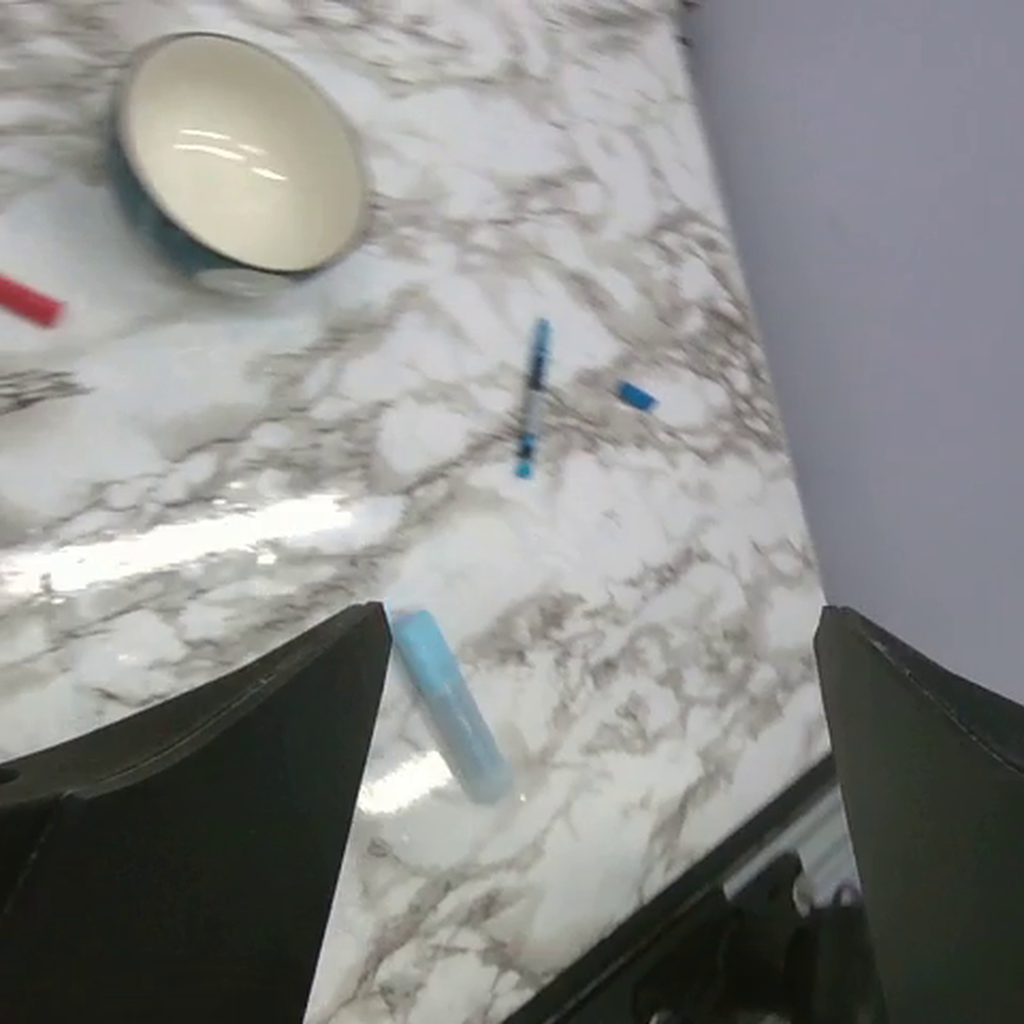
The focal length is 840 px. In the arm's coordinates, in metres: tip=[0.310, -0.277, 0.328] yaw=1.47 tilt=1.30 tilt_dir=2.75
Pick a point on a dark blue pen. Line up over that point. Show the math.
Dark blue pen: pixel (534, 400)
Spot straight below the gripper: (94, 715)
Offset right in the image: about 0.219 m
Offset up in the image: about 0.218 m
Image right, in the arm's axes = (cos(yaw), sin(yaw)) = (cos(1.47), sin(1.47)) = (0.101, 0.995)
Image up, in the arm's axes = (-sin(yaw), cos(yaw)) = (-0.995, 0.101)
Move = offset right * image right + offset up * image up = 0.219 * (0.101, 0.995) + 0.218 * (-0.995, 0.101) = (-0.195, 0.240) m
New position = tip + move = (0.310, -0.277) + (-0.195, 0.240) = (0.115, -0.037) m
Length of the move = sqrt((-0.195)^2 + 0.240^2) = 0.309 m
Already lined up (within 0.02 m)? 0.309 >= 0.02, so no
